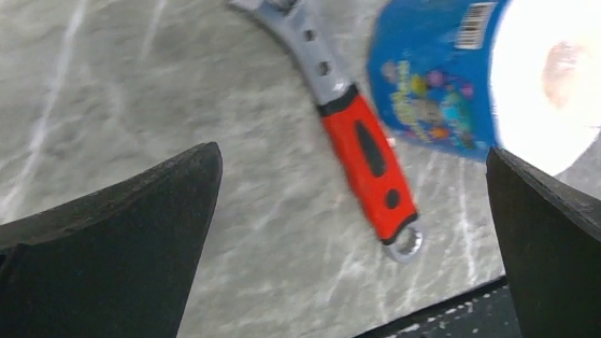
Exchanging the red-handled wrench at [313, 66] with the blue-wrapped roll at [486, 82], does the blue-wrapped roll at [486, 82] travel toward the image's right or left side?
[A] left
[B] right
[A]
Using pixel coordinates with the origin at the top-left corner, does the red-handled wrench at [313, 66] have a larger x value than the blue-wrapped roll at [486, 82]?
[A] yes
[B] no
[B]
